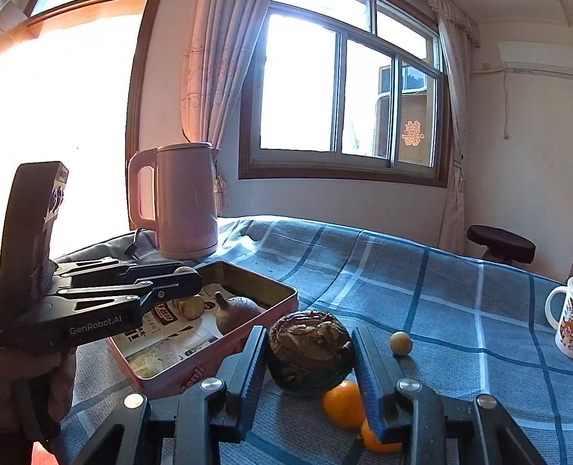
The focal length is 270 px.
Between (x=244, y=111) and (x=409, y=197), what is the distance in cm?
138.5

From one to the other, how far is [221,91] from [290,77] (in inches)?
20.38

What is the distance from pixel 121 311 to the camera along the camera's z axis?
0.402 feet

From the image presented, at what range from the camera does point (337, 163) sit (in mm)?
1598

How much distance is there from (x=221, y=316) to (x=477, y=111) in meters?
2.788

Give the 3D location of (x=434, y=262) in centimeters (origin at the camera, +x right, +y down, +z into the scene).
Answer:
(24.8, 4.6, 40.0)

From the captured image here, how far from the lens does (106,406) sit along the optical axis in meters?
0.161

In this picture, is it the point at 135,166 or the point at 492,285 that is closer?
the point at 492,285

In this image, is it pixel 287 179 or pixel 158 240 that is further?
pixel 287 179

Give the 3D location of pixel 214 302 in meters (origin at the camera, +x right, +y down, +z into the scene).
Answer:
(-0.100, 0.095, 0.353)

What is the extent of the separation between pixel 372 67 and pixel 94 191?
6.112ft

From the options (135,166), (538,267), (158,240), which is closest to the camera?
(135,166)

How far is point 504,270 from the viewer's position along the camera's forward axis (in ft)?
1.106

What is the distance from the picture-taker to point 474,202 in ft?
6.837

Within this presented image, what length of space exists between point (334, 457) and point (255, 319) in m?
0.144

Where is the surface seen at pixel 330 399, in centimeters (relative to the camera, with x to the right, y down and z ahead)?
(3.2, 12.6, 17.2)

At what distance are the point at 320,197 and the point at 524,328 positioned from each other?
1324 millimetres

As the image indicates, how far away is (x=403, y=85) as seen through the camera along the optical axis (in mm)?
1687

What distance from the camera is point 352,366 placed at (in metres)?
0.099

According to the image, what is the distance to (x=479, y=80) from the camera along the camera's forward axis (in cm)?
177.0

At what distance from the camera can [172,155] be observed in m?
0.467

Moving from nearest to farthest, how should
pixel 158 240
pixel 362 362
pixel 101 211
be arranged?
pixel 362 362
pixel 158 240
pixel 101 211

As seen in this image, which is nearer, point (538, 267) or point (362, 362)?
point (362, 362)
